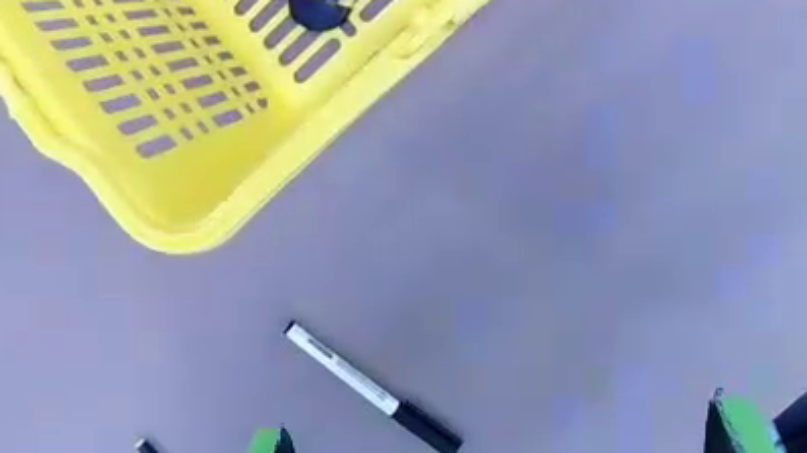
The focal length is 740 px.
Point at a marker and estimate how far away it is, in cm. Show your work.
Pixel: (403, 413)
Edges: (289, 328), (456, 450)
Apparent size = √((456 − 289)² + (450 − 328)²) = 207 px
Actual size ≈ 13.4 cm
Depth = focal length × actual size / apparent size = 740 × 13.4 / 207 = 47.9 cm
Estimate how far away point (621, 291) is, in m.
0.449
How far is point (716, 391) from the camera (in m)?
0.461
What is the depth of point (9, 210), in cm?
45.4
